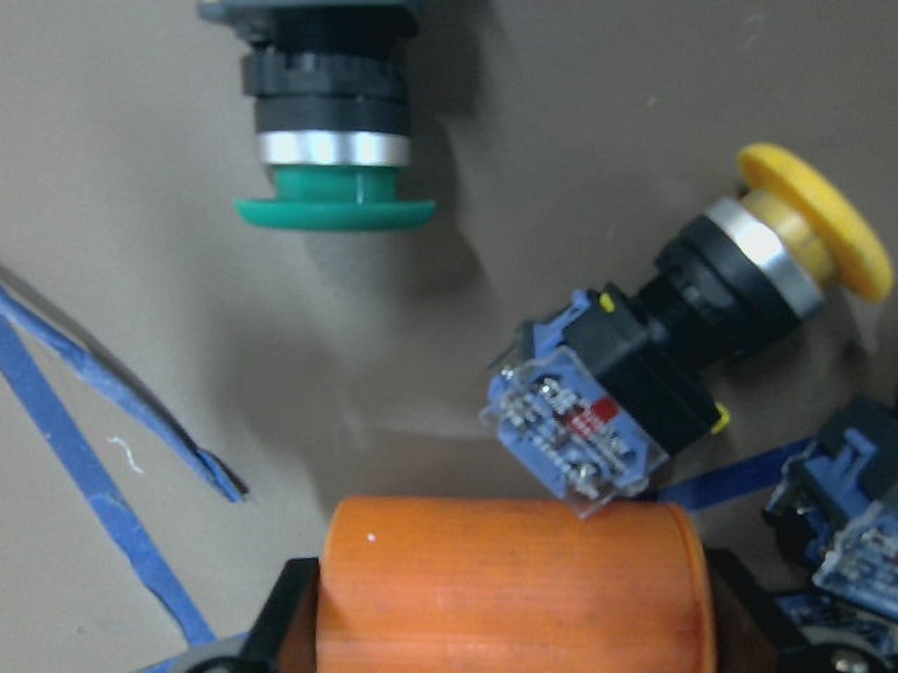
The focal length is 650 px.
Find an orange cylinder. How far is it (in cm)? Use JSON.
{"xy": [438, 585], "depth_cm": 12.8}
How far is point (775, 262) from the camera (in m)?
0.117
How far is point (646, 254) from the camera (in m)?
0.149
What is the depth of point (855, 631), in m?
0.164
